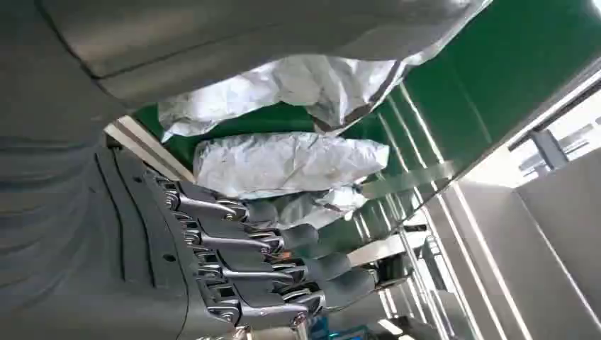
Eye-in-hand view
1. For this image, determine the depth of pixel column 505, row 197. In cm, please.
301 cm
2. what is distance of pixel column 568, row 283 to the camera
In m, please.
2.70 m
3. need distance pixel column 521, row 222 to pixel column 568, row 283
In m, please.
0.61 m
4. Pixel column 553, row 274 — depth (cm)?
275 cm
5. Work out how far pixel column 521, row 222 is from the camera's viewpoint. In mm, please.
2922 mm
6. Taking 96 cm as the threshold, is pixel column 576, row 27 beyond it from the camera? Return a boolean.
false
